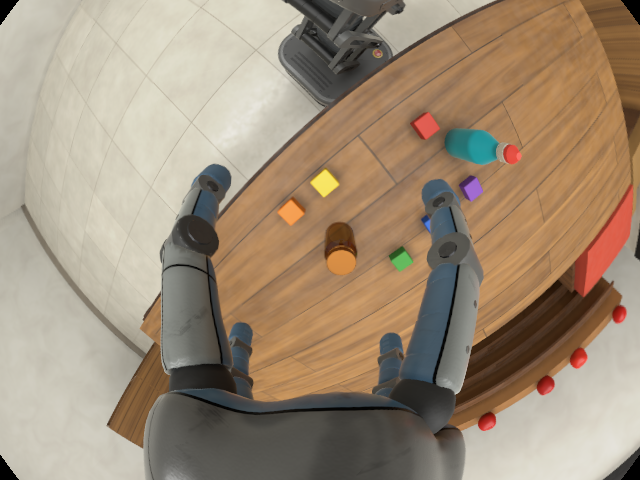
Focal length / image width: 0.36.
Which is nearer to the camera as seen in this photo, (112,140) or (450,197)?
(450,197)

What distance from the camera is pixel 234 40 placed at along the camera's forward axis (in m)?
0.952

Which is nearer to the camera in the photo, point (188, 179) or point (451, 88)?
point (451, 88)

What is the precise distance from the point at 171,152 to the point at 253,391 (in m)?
1.541

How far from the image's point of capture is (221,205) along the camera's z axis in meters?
1.434

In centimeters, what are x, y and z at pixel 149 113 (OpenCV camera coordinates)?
(-118.6, -88.0, 113.7)

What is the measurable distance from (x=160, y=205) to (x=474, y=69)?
6.263ft

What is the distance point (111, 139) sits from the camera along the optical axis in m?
1.198

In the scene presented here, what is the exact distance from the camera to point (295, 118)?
118.2 cm

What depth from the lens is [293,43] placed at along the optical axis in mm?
798

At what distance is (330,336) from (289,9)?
1673 millimetres

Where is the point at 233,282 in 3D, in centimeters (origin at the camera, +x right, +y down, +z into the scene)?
(-25.3, 12.4, 64.0)

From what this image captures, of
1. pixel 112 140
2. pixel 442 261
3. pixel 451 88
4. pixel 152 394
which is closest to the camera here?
pixel 442 261

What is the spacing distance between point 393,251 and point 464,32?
596mm

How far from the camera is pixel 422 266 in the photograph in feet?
1.929

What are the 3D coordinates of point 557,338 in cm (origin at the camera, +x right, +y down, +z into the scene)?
(189.6, 78.6, 102.5)

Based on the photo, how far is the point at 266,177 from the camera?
19.75 inches

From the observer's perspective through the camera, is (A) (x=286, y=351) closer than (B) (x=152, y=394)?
Yes

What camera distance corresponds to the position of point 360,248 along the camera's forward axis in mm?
571

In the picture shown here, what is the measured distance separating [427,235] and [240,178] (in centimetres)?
117.1

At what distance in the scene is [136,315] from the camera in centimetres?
207.6

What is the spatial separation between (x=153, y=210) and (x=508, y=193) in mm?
2057

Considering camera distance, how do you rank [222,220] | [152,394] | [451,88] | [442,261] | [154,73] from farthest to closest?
[152,394], [154,73], [222,220], [451,88], [442,261]
